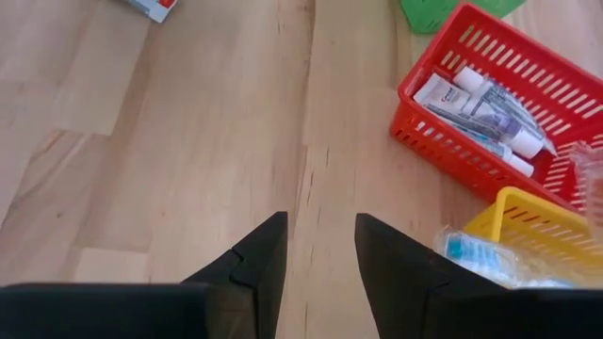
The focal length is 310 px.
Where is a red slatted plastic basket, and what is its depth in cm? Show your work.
Position in the image: (478, 42)
Opposite edges: (467, 185), (549, 50)
Span in pixels = √((549 - 467)² + (185 - 50)²) = 158 px
Real span ≈ 11.4 cm
Distance = focal length × real span / span in pixels = 310 × 11.4 / 158 = 22.4 cm
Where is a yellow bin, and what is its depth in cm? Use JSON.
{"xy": [524, 222], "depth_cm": 19.1}
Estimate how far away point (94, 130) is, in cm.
21.9
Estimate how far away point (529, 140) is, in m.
0.23
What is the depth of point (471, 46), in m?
0.24
